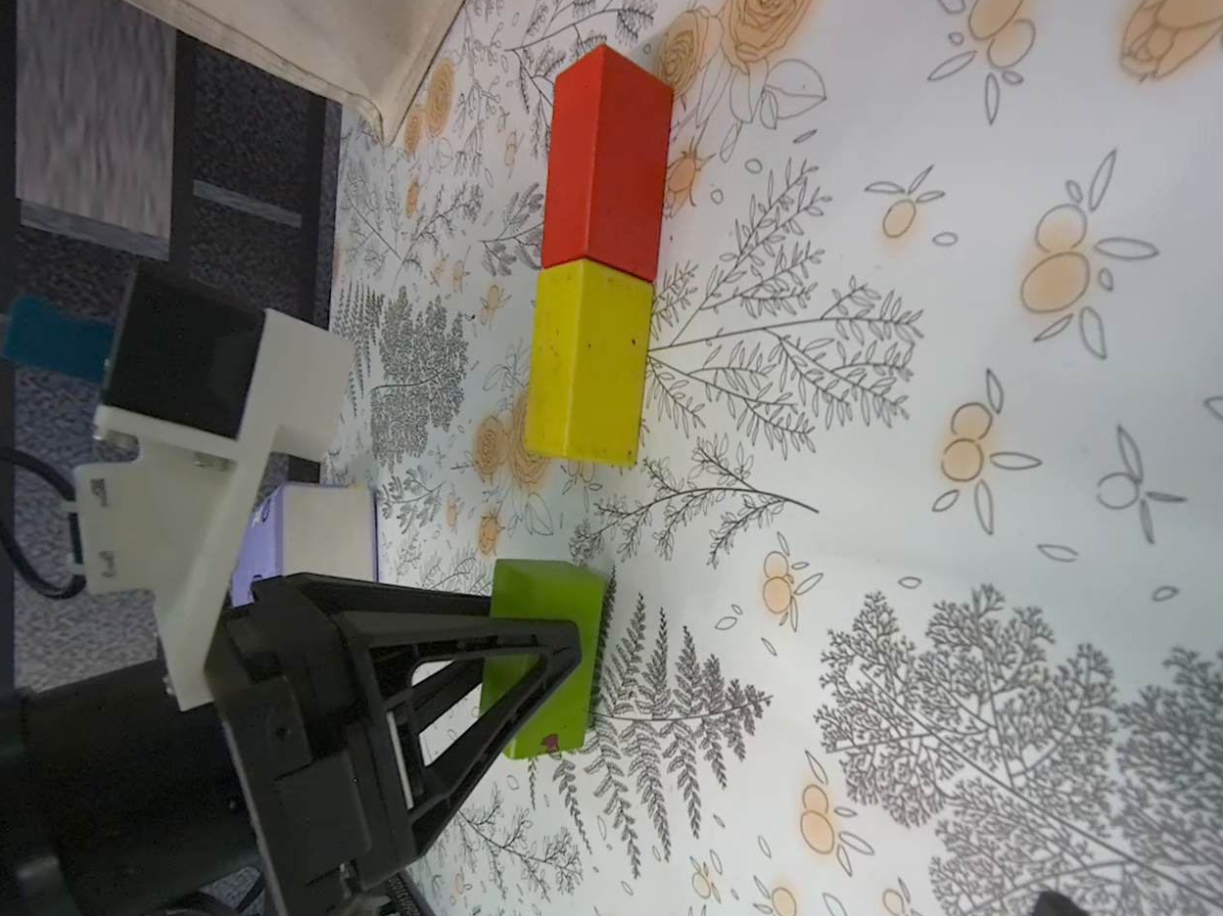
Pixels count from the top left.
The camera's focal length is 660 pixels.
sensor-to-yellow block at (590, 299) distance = 21.3cm.
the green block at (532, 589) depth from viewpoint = 22.2cm.
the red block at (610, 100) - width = 3.9cm.
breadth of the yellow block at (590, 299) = 3.9cm.
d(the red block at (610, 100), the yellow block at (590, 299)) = 5.7cm.
